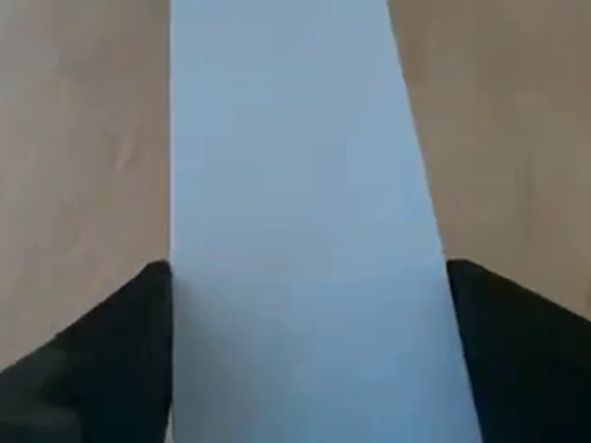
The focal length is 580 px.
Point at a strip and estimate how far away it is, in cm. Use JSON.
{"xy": [325, 429], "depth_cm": 9.3}
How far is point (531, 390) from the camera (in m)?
0.07
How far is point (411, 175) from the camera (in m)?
0.11
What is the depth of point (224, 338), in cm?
10.0
